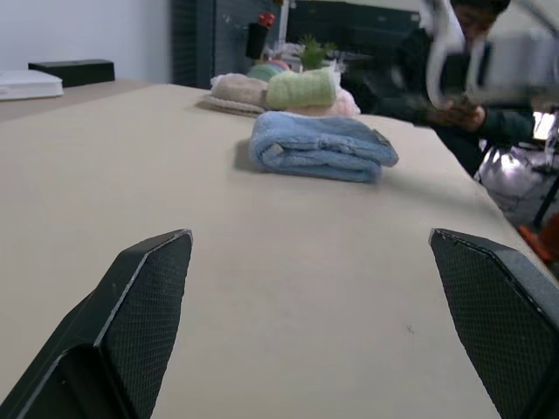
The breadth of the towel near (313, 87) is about 5.7 cm.
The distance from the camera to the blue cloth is 36.6 cm.
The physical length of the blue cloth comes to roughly 15.7 cm.
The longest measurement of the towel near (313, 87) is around 11.5 cm.
